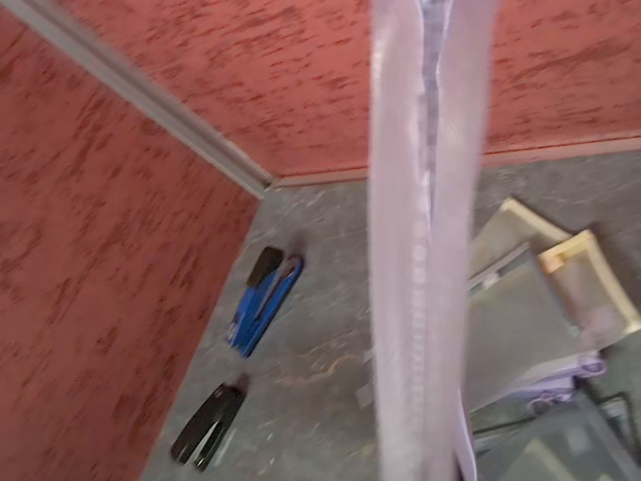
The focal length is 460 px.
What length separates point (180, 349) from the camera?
89.9 centimetres

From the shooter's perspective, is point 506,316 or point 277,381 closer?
point 506,316

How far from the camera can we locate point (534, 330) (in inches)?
16.84

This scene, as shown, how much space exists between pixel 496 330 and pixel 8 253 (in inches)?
25.80

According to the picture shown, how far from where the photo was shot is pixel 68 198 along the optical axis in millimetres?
774

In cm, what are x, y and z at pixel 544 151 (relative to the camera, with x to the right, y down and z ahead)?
(28.7, -10.5, 54.5)

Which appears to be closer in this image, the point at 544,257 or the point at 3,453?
the point at 544,257

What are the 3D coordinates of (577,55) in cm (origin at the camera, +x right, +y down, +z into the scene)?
(26.2, -17.6, 42.0)

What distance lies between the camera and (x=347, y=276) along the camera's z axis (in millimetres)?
685

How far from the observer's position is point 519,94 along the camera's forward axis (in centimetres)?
50.0

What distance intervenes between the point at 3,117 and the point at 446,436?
798 mm

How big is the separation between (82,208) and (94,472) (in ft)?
1.22

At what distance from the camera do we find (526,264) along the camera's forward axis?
462mm

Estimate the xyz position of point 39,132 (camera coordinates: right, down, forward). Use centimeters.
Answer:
(-39.1, -15.0, 74.8)

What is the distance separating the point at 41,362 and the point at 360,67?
1.940 ft

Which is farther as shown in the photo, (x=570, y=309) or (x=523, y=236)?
(x=523, y=236)

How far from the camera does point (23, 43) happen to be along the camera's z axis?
730 mm

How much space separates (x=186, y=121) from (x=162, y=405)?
453 millimetres

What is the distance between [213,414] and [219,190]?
15.82 inches

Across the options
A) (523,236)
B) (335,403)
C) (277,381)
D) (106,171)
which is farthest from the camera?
(106,171)

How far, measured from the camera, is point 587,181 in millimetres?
488

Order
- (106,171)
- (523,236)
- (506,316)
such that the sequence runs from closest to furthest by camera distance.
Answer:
(506,316) < (523,236) < (106,171)

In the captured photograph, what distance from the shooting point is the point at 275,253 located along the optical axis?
73.3cm
